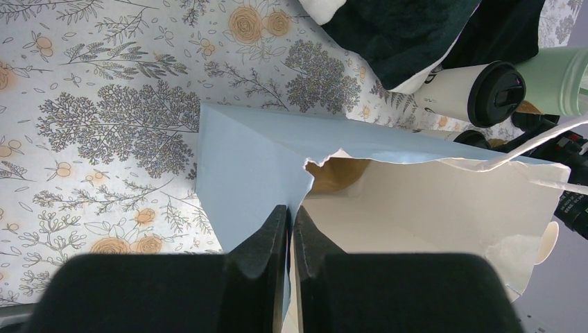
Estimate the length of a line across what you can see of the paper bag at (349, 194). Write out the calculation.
Real size ≈ 30.9 cm
Edge pixels: (198, 169), (545, 228)
Size in the image = √((545 - 198)² + (228 - 169)²) = 352 px
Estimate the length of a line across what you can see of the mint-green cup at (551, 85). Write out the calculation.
Real size ≈ 10.2 cm
Edge pixels: (551, 48), (551, 114)
Size in the image = 114 - 48 = 66 px
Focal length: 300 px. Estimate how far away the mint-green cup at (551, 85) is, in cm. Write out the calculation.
Depth = focal length · real size / size in the image = 300 · 10.2 / 66 = 46.4 cm
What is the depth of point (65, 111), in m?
0.287
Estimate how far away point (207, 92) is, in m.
0.342
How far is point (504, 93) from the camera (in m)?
0.397
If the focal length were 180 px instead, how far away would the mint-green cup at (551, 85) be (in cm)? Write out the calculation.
Depth = focal length · real size / size in the image = 180 · 10.2 / 66 = 27.8 cm
